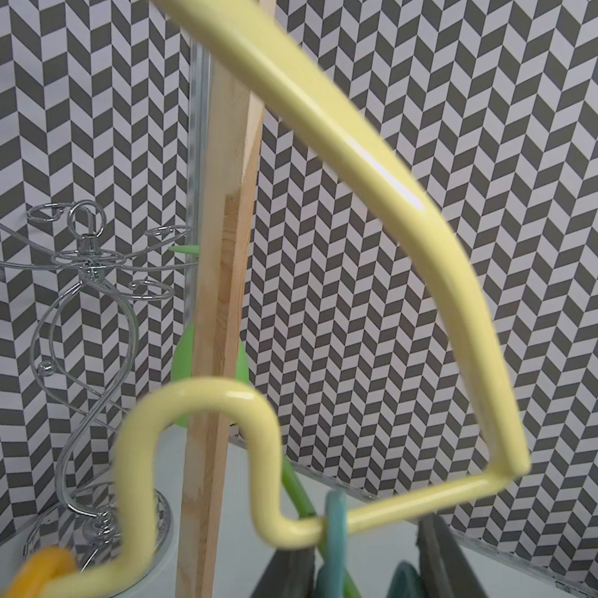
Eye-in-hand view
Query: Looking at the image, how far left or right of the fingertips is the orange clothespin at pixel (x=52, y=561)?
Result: left by 0.054 meters
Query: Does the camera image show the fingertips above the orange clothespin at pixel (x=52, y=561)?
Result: yes
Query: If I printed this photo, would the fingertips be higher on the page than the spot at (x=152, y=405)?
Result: no
